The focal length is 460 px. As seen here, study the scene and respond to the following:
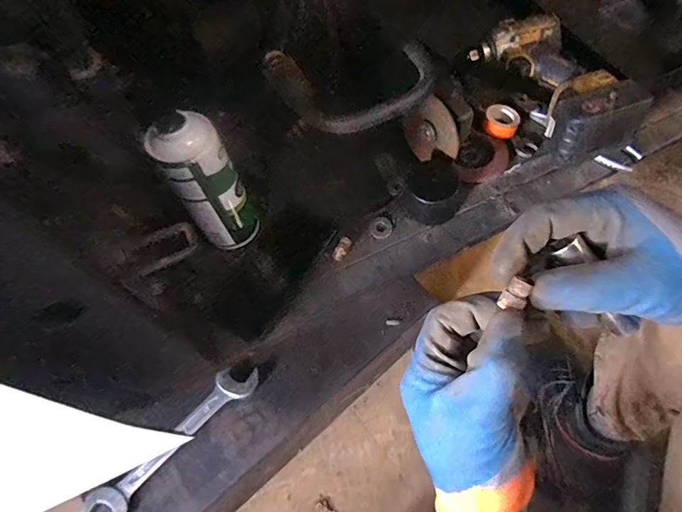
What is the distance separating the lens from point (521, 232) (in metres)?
0.253

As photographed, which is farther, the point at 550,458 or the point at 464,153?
the point at 550,458

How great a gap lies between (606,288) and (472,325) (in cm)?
7.9

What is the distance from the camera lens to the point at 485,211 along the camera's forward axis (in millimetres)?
541

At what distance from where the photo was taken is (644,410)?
0.545 metres

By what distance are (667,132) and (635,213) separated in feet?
1.477

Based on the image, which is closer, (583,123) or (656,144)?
(583,123)

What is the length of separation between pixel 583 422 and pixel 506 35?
21.93 inches

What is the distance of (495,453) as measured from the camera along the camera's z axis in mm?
238

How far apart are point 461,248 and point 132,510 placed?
0.525 m

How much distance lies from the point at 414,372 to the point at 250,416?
17.70 inches

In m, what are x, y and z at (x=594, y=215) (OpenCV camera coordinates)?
(0.145, -0.023, 0.247)

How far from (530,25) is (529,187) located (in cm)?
24.2

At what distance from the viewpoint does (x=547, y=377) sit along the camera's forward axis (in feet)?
2.315

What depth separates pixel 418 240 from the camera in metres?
0.536

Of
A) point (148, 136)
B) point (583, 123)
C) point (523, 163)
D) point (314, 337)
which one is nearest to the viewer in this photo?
point (148, 136)

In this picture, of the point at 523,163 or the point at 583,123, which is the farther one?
the point at 523,163

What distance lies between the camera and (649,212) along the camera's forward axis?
0.245 m

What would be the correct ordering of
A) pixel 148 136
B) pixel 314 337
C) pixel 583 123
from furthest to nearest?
1. pixel 314 337
2. pixel 583 123
3. pixel 148 136

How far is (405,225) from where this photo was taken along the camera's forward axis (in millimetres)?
551

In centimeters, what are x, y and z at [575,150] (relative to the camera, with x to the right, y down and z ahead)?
(27.8, -12.5, 51.3)

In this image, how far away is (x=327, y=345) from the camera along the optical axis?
2.278 ft

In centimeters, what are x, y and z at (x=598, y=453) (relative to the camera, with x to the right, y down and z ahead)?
(36.4, 27.8, 61.1)
